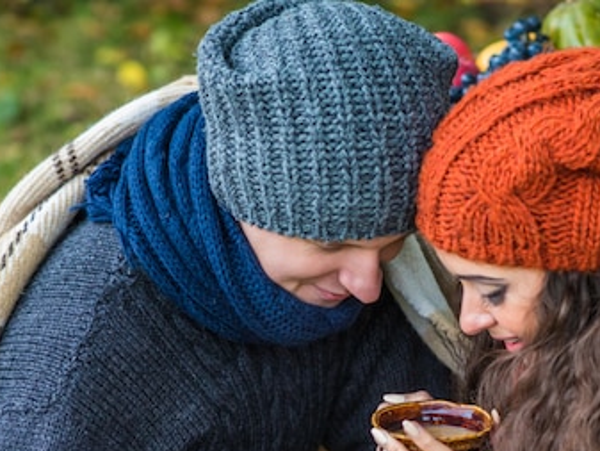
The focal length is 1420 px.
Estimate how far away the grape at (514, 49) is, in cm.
276.4
